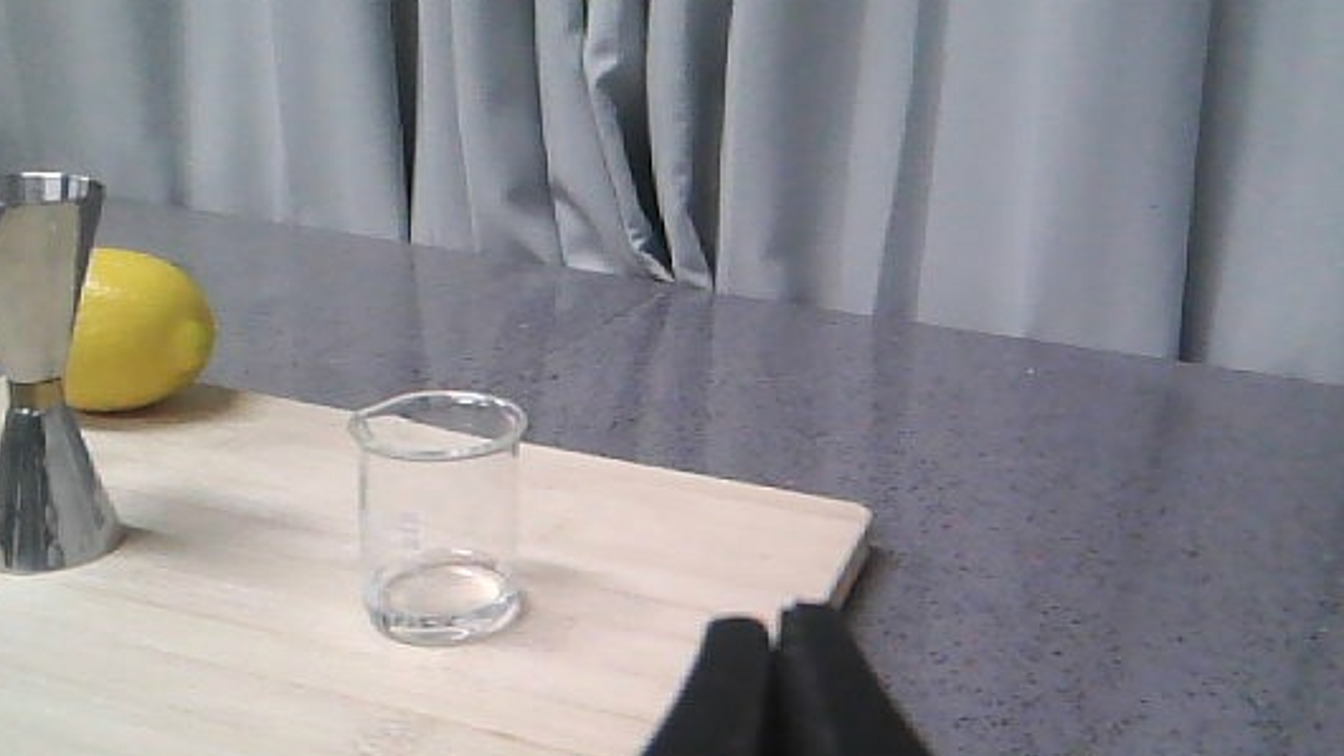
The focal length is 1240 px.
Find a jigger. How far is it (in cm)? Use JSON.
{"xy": [29, 221], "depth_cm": 35.4}
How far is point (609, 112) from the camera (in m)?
0.78
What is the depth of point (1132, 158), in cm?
71.4
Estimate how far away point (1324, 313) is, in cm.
71.2
